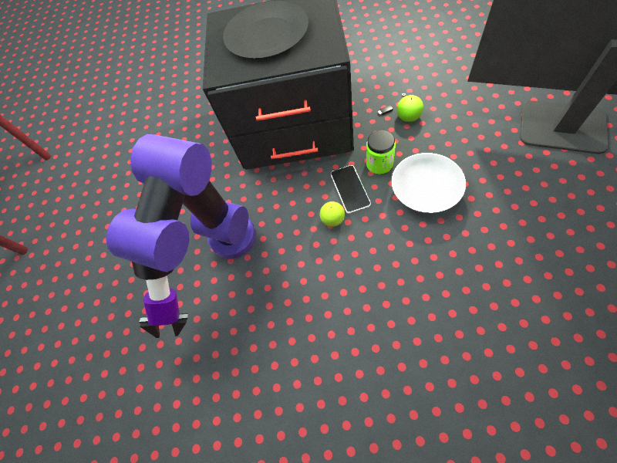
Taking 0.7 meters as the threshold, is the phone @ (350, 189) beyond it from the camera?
yes

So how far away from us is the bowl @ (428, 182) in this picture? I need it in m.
1.003 meters

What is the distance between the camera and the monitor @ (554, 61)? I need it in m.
0.861 meters

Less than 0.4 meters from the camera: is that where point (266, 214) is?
no

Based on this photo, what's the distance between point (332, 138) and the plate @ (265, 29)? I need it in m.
0.331 meters

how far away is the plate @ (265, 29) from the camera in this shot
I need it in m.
0.901 meters

